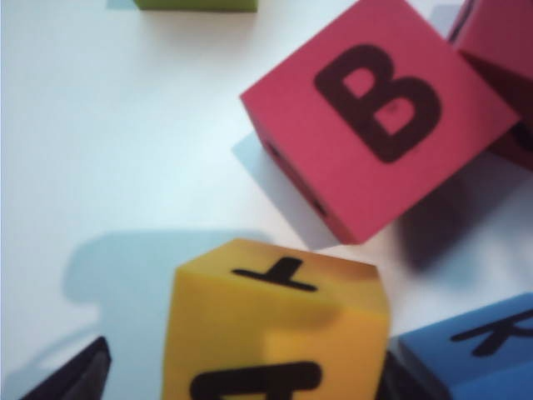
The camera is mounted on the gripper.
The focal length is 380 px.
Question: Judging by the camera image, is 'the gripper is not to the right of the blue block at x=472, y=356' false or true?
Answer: True.

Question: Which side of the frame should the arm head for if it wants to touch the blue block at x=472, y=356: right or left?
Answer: Right.

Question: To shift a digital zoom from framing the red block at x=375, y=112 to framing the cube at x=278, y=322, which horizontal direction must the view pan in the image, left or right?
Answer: Left.

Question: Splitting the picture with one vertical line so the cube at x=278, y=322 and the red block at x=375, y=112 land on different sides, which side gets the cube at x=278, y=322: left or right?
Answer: Left.

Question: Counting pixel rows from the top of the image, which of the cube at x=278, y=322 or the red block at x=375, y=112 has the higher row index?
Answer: The cube.

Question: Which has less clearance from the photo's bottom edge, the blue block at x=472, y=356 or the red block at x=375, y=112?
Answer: The blue block.

